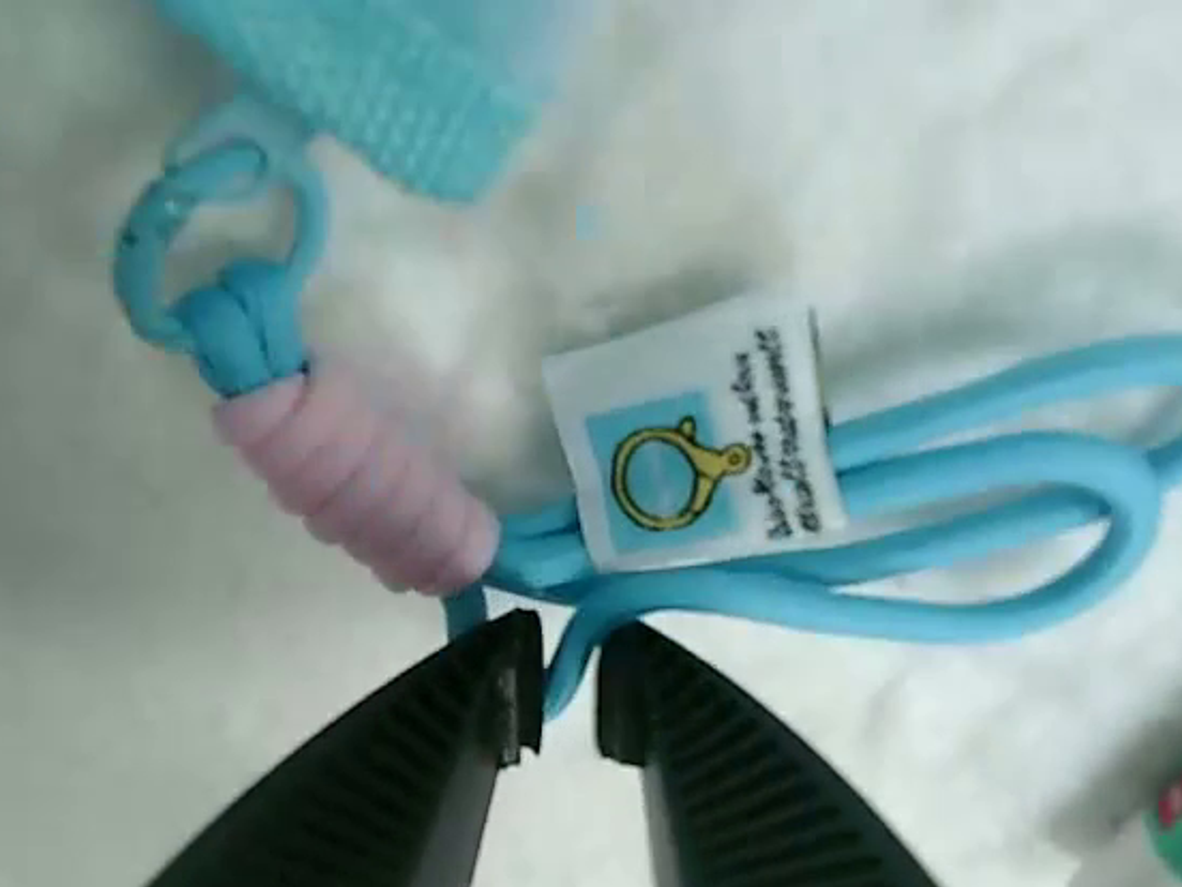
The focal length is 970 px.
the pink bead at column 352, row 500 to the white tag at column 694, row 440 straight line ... 5.0 cm
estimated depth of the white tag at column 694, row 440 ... 14.0 cm
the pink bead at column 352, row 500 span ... 4.2 cm
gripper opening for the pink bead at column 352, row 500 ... 2.0 cm
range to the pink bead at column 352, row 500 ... 13.8 cm
